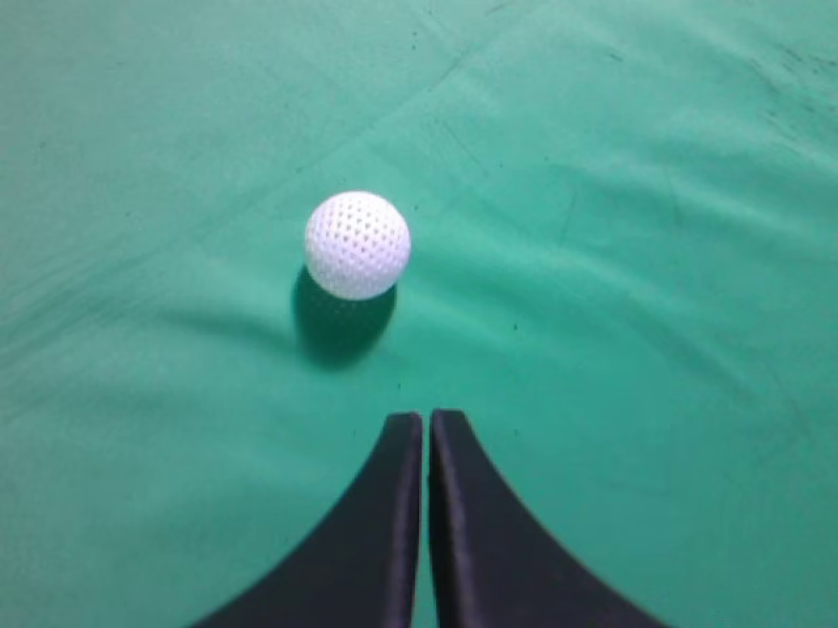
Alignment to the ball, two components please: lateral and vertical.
Left by 25 millimeters, up by 13 millimeters.
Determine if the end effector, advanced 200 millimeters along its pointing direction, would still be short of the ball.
No.
